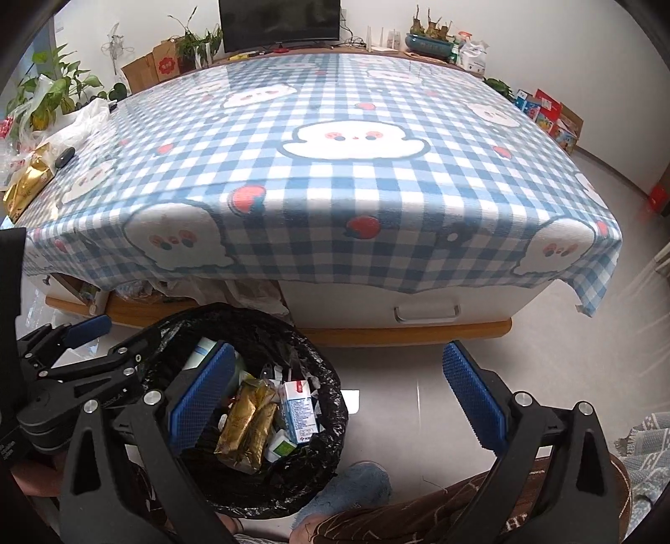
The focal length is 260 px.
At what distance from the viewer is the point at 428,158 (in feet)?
0.621

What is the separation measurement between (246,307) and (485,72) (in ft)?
6.762

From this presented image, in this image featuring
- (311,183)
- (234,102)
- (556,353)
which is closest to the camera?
(311,183)

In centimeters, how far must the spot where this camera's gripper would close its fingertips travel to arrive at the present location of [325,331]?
29.4

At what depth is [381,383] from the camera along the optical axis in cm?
53.0

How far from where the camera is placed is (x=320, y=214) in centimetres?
16.1

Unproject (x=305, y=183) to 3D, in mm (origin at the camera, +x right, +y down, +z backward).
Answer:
(-24, -59, -163)

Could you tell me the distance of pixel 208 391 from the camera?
0.080 m

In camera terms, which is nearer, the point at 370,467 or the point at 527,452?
the point at 527,452

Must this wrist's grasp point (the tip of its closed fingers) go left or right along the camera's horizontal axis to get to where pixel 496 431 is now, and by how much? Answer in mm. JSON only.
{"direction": "right", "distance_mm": 46}

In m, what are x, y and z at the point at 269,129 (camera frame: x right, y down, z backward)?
(-0.068, -0.136, -0.211)

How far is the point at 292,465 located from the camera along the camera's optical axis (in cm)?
30.2

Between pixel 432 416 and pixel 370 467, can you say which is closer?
pixel 370 467

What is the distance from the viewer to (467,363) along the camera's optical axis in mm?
88

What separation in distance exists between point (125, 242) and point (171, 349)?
189 millimetres

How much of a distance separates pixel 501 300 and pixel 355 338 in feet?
0.812

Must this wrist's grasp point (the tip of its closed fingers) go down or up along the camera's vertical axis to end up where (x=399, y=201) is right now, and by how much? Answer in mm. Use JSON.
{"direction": "up", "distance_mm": 82}

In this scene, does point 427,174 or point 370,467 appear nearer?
point 427,174

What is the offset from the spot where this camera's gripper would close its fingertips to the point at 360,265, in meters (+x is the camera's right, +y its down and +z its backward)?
(0.014, -0.042, -0.078)

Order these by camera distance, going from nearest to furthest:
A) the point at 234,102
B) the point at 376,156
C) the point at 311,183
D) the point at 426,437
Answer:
the point at 311,183 → the point at 376,156 → the point at 234,102 → the point at 426,437

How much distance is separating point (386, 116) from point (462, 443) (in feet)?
2.069

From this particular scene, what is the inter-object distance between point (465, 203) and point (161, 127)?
0.373m

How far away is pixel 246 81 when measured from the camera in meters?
0.330

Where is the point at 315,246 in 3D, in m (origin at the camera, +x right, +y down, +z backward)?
(-0.019, -0.019, -0.187)

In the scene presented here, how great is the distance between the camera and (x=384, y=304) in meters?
0.351

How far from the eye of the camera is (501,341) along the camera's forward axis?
1.890 ft

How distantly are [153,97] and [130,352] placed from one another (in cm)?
60.7
